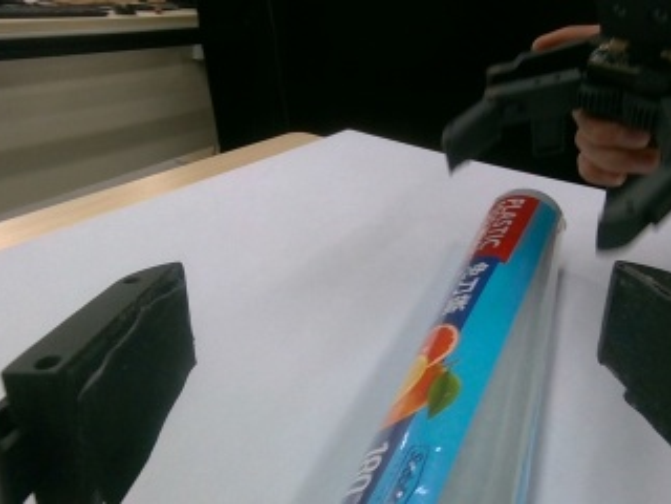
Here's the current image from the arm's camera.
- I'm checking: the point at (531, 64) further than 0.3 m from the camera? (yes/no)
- No
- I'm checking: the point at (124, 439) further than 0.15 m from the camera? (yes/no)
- No
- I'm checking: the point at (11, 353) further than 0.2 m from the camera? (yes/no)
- Yes
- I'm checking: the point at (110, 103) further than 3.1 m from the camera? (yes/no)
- No
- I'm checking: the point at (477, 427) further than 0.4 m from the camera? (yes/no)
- No
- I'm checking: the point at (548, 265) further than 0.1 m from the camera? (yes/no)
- Yes
